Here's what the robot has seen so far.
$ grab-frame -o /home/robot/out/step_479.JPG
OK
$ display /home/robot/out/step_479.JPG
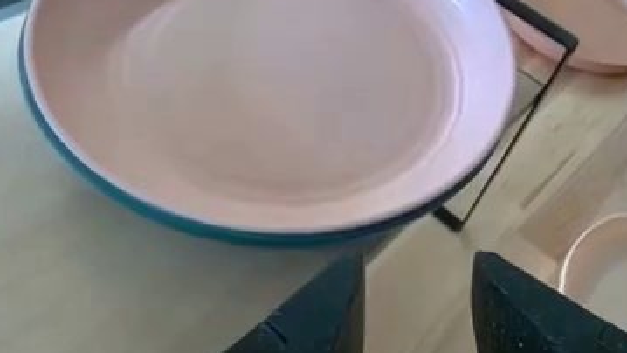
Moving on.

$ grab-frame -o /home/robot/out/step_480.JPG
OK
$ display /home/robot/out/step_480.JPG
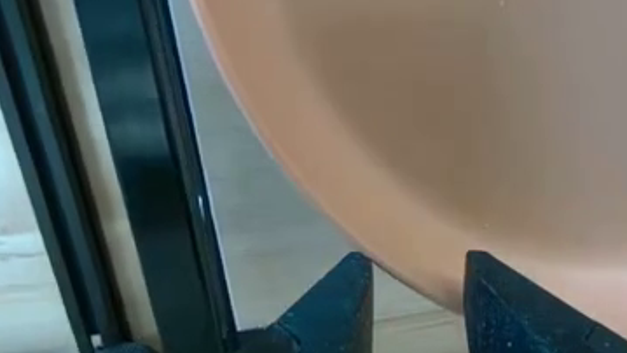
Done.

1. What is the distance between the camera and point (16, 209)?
293 millimetres
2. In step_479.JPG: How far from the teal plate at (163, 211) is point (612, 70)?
500 millimetres
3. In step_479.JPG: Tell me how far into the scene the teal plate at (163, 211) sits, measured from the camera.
185 millimetres
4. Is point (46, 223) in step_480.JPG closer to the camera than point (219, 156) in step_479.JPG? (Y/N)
N
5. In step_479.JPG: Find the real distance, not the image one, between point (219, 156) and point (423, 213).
86 millimetres
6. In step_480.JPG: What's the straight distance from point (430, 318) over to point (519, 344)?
252 millimetres
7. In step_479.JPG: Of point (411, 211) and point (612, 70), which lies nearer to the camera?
Point (411, 211)
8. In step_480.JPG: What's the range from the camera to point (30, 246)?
299 millimetres
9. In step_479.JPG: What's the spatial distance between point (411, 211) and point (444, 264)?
208 millimetres
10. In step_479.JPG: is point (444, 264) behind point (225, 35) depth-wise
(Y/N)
Y
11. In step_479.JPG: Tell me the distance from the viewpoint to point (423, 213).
199 millimetres
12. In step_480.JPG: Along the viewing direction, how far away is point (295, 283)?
309 millimetres
